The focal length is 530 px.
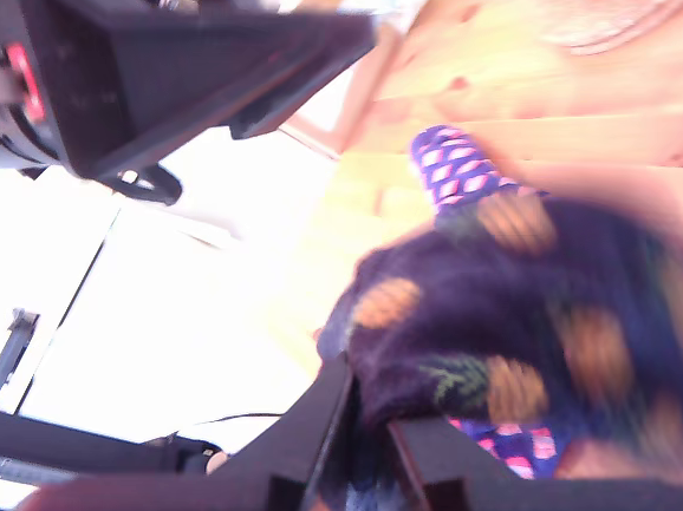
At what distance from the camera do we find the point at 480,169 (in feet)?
1.682

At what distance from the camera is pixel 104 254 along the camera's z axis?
6.426 ft

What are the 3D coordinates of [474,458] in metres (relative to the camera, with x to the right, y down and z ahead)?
(0.021, 0.031, 0.082)

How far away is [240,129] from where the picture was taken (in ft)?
0.716

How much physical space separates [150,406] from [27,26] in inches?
83.68

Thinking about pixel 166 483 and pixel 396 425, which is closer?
pixel 166 483

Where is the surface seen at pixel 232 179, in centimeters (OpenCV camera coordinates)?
(-42.5, -29.4, 209.0)

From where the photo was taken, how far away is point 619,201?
41.8cm

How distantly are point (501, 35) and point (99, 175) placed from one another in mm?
612

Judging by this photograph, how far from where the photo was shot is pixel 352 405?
110 mm

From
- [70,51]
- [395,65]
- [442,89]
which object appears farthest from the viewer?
[395,65]

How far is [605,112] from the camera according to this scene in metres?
0.470

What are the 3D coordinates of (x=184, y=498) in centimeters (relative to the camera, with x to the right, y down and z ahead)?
(-1.6, 2.5, 5.5)

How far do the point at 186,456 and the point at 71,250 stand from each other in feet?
5.557

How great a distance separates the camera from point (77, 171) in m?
0.162

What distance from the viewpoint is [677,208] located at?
0.376 meters

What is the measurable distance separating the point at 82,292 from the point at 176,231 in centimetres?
39.0

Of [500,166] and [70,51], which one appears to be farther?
[500,166]

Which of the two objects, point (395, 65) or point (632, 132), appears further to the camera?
point (395, 65)

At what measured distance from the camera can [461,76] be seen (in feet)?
2.277

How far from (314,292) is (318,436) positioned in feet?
2.203

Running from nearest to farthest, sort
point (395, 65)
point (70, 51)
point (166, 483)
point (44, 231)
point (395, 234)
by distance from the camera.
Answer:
point (166, 483) < point (70, 51) < point (395, 234) < point (395, 65) < point (44, 231)

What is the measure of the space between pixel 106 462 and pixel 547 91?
21.50 inches
